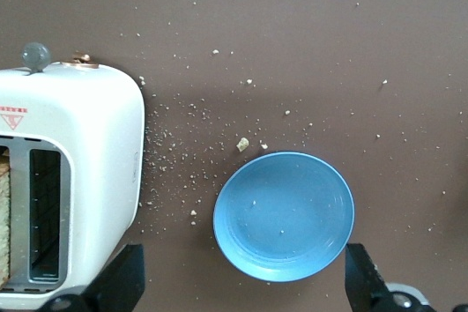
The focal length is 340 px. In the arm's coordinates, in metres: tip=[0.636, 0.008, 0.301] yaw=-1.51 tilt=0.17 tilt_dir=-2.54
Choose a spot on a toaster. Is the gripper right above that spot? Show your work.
Toaster: at (65, 120)
Where the gripper would land: (239, 115)
Gap right in the image ≈ -0.145 m
Gap up in the image ≈ 0.037 m
Image right, in the arm's axes = (cos(yaw), sin(yaw)) = (cos(-1.51), sin(-1.51)) = (0.061, -0.998)
Image up, in the arm's axes = (-sin(yaw), cos(yaw)) = (0.998, 0.061)
Move = gap right × image right + gap up × image up = -0.145 × (0.061, -0.998) + 0.037 × (0.998, 0.061) = (0.028, 0.147) m
Target = tip + move = (0.636, 0.008) + (0.028, 0.147) = (0.664, 0.155) m
Distance to move = √(0.028² + 0.147²) = 0.150 m
Lined up (within 0.02 m)? 0.150 ≥ 0.02, so no
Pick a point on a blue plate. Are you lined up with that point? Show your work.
Blue plate: at (285, 211)
Where the gripper would land: (239, 115)
Gap right in the image ≈ 0.061 m
Gap up in the image ≈ -0.141 m
Image right, in the arm's axes = (cos(yaw), sin(yaw)) = (cos(-1.51), sin(-1.51)) = (0.061, -0.998)
Image up, in the arm's axes = (-sin(yaw), cos(yaw)) = (0.998, 0.061)
Move = gap right × image right + gap up × image up = 0.061 × (0.061, -0.998) + (-0.141) × (0.998, 0.061) = (-0.137, -0.069) m
Target = tip + move = (0.636, 0.008) + (-0.137, -0.069) = (0.499, -0.061) m
Distance to move = √((-0.137)² + (-0.069)²) = 0.153 m
Lined up (within 0.02 m)? 0.153 ≥ 0.02, so no
